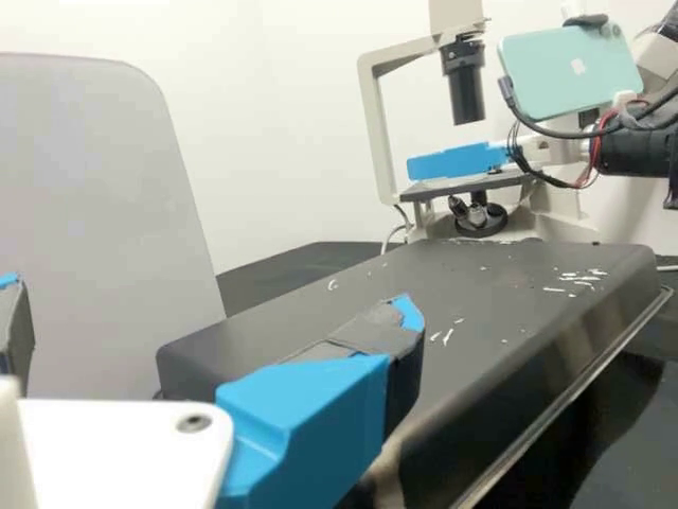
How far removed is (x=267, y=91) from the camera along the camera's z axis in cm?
138.2

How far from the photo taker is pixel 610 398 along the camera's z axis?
378 mm

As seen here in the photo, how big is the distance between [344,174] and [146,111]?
36.29 inches

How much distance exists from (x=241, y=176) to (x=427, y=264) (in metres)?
0.954

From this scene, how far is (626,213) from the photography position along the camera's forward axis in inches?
30.61

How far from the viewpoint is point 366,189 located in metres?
1.289

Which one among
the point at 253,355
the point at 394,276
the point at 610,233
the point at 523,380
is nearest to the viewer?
the point at 523,380

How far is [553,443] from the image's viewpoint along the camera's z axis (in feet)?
1.115

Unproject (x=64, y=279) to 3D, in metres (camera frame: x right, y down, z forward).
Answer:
(-0.211, 0.018, 0.372)

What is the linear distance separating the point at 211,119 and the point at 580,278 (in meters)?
1.115

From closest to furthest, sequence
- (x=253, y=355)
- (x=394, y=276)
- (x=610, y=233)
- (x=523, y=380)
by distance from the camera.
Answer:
(x=523, y=380) < (x=253, y=355) < (x=394, y=276) < (x=610, y=233)

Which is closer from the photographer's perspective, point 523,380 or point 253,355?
point 523,380

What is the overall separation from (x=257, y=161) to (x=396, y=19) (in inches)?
20.74

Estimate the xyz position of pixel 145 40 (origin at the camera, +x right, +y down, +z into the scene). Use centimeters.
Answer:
(-46.4, -52.4, 116.8)

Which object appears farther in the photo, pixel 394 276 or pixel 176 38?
pixel 176 38

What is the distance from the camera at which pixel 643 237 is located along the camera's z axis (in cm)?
77.2

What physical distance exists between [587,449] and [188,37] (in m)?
1.268

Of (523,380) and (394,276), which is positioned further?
(394,276)

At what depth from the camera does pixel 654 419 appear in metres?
0.346

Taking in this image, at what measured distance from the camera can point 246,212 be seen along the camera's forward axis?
4.450ft

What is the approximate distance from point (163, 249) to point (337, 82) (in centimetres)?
95.4

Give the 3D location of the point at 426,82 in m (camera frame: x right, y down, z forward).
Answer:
(0.202, -0.391, 1.071)

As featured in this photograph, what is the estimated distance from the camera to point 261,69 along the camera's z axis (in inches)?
53.90
